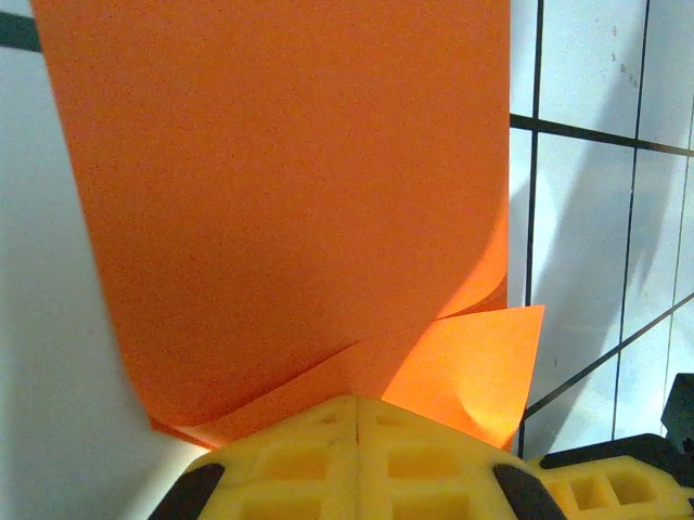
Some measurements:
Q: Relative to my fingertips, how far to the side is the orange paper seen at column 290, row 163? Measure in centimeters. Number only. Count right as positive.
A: -1.1
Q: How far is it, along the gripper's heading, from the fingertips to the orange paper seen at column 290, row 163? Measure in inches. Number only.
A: 0.3
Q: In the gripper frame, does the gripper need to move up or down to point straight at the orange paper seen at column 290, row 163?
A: up
